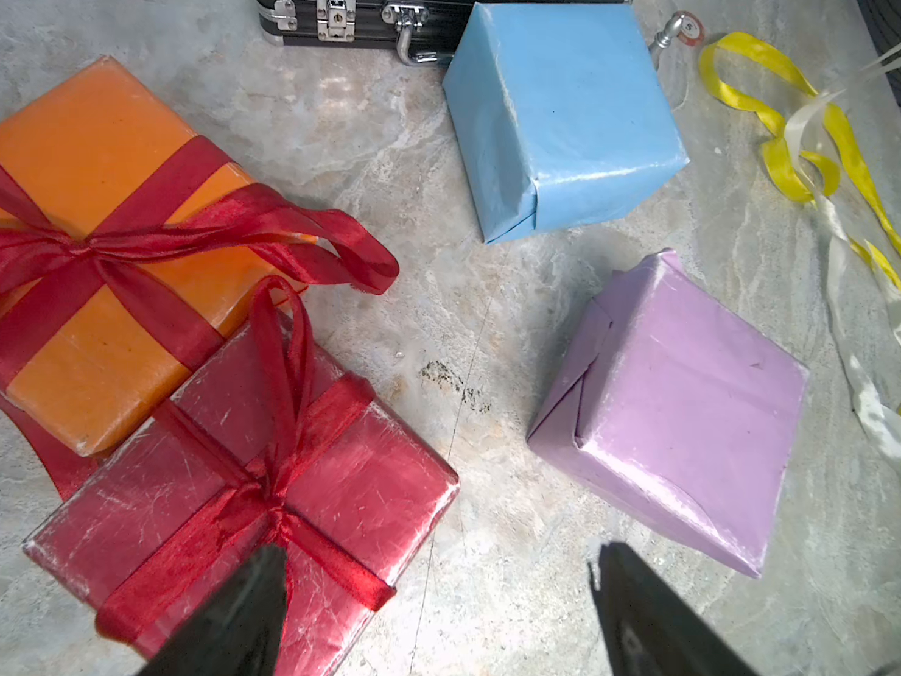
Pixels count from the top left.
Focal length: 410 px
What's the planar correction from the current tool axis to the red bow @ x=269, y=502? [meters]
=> Left 0.073 meters, down 0.054 meters
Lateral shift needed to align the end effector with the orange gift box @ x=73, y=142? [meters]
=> Left 0.174 meters
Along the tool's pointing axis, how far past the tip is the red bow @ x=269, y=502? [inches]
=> 2.5 inches
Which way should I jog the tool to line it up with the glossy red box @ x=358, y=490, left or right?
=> Left
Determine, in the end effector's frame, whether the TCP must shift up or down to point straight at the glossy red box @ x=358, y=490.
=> Down
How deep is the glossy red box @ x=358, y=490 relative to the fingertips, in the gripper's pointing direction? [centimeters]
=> 7.8 centimeters
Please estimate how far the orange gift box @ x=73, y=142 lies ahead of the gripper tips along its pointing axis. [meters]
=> 0.147 meters
